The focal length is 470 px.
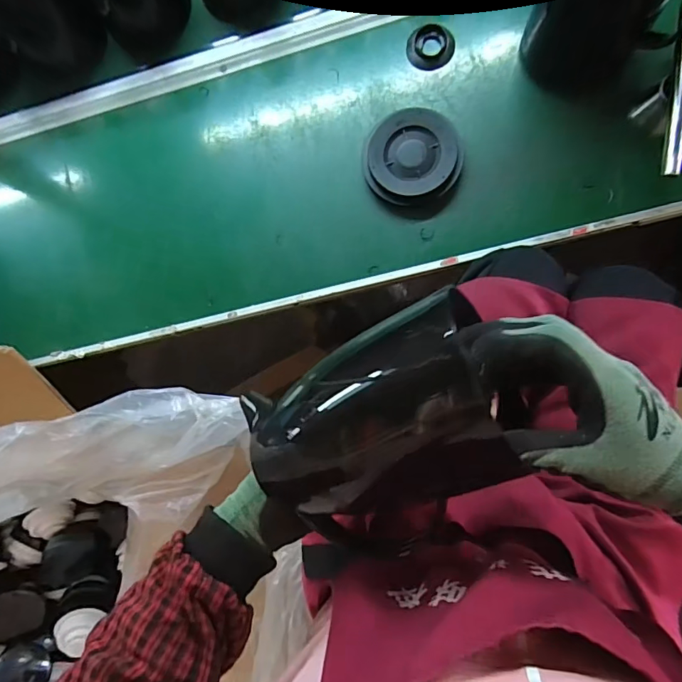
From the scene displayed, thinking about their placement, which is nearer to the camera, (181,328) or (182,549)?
(182,549)

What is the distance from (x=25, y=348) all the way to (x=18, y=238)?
0.162 m

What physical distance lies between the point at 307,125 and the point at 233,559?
0.513m

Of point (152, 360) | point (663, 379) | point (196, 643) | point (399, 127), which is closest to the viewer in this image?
point (196, 643)

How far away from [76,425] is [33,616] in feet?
1.465

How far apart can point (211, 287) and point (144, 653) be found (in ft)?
1.395

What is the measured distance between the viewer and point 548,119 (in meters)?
0.569

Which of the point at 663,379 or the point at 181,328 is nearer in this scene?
the point at 663,379

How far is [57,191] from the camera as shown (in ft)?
2.231

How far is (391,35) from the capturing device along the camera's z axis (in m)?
0.572

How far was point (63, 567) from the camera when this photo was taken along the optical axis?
76.7cm

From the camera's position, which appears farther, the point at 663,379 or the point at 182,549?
the point at 663,379

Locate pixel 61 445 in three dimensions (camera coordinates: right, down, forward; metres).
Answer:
(-0.313, 0.117, 0.525)

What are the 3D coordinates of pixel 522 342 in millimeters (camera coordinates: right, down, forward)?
(109, 1, 282)

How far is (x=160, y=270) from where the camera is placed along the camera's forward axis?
0.650m

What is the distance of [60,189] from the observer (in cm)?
67.9

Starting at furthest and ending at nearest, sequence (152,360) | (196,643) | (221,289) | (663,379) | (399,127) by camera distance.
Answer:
(152,360)
(221,289)
(399,127)
(663,379)
(196,643)

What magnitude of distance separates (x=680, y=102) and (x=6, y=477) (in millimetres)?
816

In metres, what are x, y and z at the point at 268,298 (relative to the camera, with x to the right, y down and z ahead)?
(-0.100, -0.058, 0.640)

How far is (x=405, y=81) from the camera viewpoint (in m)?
0.582

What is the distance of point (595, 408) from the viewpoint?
27.2 centimetres

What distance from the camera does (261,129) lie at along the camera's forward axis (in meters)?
0.616

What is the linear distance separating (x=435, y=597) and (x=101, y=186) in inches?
26.22
